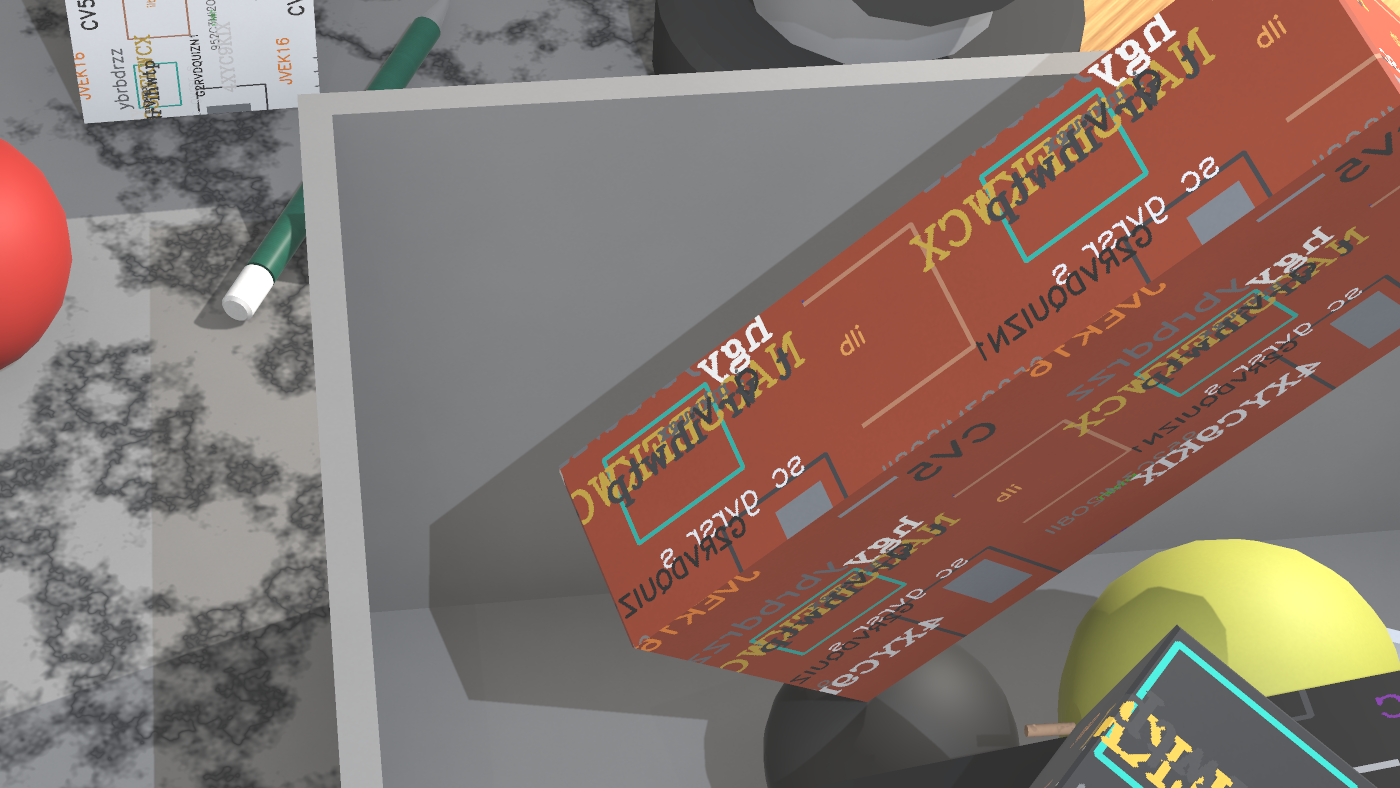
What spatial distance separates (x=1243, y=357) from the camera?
1.634 feet

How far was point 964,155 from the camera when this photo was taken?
57.9 cm

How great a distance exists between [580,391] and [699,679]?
87 mm

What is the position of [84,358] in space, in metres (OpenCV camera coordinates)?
(-0.167, -0.010, 0.725)

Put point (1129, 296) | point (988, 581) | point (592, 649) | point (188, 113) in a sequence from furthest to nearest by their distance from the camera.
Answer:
1. point (188, 113)
2. point (592, 649)
3. point (988, 581)
4. point (1129, 296)

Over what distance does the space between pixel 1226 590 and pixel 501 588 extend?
209 millimetres

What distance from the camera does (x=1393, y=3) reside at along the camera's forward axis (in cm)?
85.7

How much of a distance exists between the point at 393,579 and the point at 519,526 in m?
0.04

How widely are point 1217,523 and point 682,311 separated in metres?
0.17

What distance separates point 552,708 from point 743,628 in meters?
0.15

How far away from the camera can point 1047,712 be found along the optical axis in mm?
659

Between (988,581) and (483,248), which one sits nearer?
(988,581)

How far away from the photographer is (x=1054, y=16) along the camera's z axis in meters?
0.79

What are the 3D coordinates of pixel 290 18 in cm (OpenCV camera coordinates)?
(-11.8, -10.8, 77.0)

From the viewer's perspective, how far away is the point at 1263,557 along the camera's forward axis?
537mm

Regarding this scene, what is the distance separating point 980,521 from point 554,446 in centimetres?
14.7

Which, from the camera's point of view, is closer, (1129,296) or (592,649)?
(1129,296)

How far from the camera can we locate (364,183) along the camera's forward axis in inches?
22.06

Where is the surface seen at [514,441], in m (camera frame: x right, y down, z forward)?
(-0.044, 0.011, 0.628)

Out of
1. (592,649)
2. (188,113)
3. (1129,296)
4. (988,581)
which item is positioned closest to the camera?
(1129,296)

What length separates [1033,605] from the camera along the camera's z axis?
0.68m

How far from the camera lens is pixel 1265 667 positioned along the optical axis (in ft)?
1.69
